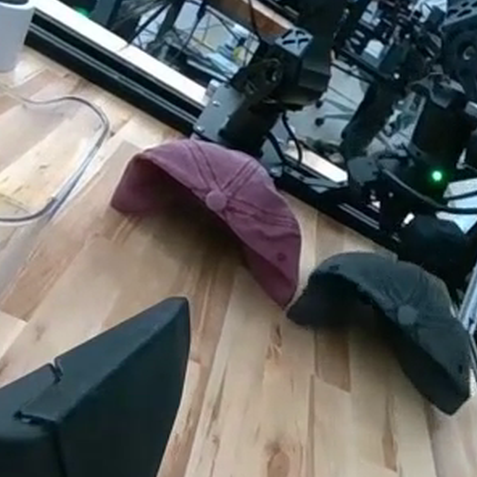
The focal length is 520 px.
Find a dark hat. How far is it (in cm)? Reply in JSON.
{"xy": [356, 276], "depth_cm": 48.4}
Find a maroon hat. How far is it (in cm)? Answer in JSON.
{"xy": [216, 171], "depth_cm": 45.2}
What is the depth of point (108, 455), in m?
0.072
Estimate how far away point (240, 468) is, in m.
0.357
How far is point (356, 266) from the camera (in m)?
0.492
